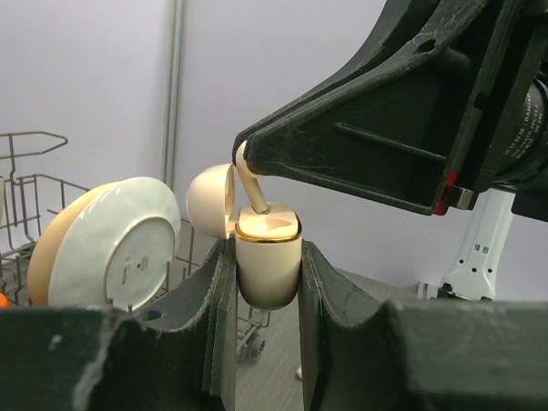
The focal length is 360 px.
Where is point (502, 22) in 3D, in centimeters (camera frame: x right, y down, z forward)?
(8.5, -6.8, 13.1)

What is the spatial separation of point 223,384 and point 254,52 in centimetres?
86.0

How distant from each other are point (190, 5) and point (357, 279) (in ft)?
2.551

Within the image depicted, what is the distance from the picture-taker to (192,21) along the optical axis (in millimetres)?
894

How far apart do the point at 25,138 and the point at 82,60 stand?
0.193 m

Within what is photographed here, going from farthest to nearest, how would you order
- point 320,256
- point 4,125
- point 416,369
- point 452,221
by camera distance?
point 452,221, point 4,125, point 320,256, point 416,369

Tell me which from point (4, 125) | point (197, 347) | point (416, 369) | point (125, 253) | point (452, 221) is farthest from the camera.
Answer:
point (452, 221)

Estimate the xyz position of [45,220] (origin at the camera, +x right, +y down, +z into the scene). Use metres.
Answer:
(-0.451, 0.030, 0.705)

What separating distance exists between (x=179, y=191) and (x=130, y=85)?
315 mm

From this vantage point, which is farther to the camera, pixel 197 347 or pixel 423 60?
pixel 423 60

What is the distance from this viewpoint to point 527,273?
709 millimetres

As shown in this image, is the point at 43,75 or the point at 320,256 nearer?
the point at 320,256

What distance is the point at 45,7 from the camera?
631 mm

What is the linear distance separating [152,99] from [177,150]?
0.505 feet

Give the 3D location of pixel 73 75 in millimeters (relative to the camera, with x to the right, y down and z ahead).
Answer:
(-400, -259, 710)

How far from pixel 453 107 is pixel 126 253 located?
14.92 inches

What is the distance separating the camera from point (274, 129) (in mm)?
129

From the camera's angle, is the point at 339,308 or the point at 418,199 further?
the point at 418,199

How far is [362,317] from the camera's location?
7.0 cm

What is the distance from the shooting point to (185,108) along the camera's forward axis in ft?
3.154

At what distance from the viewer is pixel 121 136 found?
2.810ft

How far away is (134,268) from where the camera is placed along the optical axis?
1.431ft

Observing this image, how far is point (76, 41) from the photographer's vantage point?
27.42 inches
